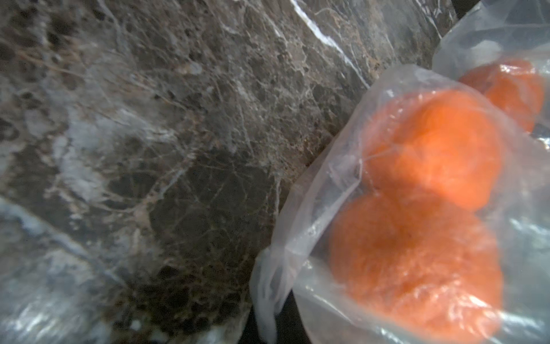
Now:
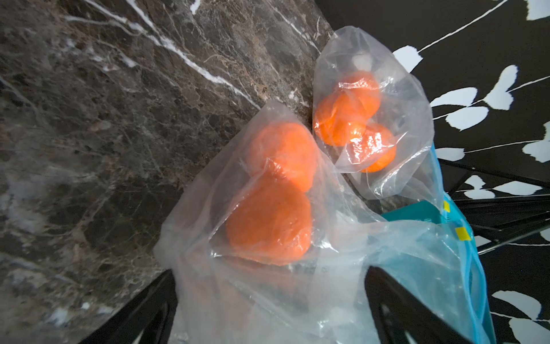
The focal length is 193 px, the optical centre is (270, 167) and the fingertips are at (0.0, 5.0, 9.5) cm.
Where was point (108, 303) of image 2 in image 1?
[164, 326]
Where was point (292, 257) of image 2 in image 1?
[449, 340]
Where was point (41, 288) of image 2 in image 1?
[83, 286]
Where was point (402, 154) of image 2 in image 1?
out of view
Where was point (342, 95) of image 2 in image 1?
[501, 83]
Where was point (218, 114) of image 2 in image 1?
[324, 86]
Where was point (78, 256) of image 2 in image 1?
[137, 248]
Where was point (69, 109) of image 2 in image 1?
[157, 38]
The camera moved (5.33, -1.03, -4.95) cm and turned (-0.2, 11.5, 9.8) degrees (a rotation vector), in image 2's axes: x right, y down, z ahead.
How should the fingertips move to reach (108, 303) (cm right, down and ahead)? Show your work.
Match in image 1: (164, 326)
Lens distortion: small
With the camera's turn undone = (164, 326) rotated by (0.2, -11.5, -9.8) degrees = (142, 367)
Shift in y = 367 - 303 = 64 px
Pixels from centre = 367 - 167 = 200 px
Depth = (focal length * move down - pixels from centre * move ahead) / shift = (193 * (-1.03) - 200 * (-4.95)) / 64 = (-198.79 - (-990)) / 64 = 791.21 / 64 = 12.4 cm
Right of the camera ~ -10.4 cm
Down from the camera ~ 8.2 cm
Offset = (right, down, depth) - fingertips = (-10.4, 8.2, 12.4) - (0.0, 5.0, 9.5) = (-10.4, 3.2, 2.9) cm
Would the fingertips close on that exact spot? no
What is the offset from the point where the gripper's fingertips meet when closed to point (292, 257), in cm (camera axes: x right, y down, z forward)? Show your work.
Match in image 1: (449, 340)
Lens distortion: small
With the camera's turn undone = (449, 340) rotated by (0.2, -11.5, -9.8) degrees = (408, 288)
Shift in x = 408 - 292 = 116 px
Pixels from centre = 408 - 270 = 138 px
Depth = (focal length * move right - pixels from centre * move ahead) / shift = (193 * 5.33 - 138 * (-4.95)) / 116 = (1028.69 - (-683.1)) / 116 = 1711.79 / 116 = 14.8 cm
Right of the camera ~ 1.7 cm
Down from the camera ~ 6.5 cm
Offset = (right, down, depth) - fingertips = (1.7, 6.5, 14.8) - (0.0, 5.0, 9.5) = (1.7, 1.5, 5.3) cm
Would the fingertips close on that exact spot? no
